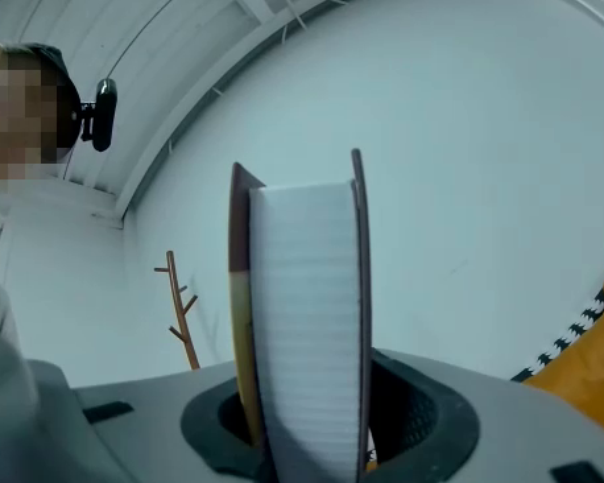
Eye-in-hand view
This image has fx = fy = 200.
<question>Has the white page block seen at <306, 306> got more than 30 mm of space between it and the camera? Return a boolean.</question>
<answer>True</answer>
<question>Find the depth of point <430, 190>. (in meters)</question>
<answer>0.506 m</answer>
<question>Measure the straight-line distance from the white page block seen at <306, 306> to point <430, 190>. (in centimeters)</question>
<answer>59.7 cm</answer>
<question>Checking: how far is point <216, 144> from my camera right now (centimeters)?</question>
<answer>108.9 cm</answer>
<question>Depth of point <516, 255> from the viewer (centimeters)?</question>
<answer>35.8 cm</answer>
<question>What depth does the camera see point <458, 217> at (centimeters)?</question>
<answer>45.7 cm</answer>
